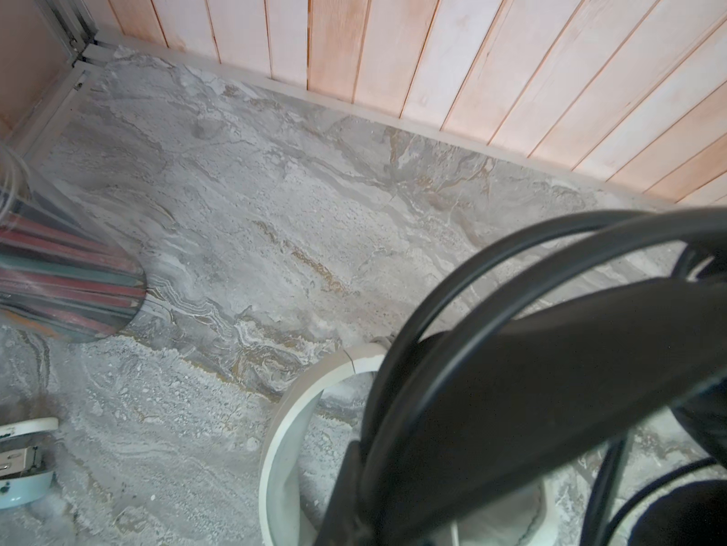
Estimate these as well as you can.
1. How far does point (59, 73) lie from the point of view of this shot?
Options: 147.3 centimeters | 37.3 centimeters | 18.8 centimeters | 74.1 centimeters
37.3 centimeters
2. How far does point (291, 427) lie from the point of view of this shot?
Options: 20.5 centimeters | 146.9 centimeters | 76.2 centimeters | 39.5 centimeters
20.5 centimeters
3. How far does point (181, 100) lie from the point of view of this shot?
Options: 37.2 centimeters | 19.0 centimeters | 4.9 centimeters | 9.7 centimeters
37.2 centimeters
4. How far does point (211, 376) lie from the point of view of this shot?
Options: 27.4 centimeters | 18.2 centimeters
27.4 centimeters
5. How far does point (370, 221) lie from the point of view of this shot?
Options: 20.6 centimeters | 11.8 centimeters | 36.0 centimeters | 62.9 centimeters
36.0 centimeters
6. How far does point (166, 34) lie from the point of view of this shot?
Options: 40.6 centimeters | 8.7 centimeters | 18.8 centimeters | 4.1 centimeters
40.6 centimeters
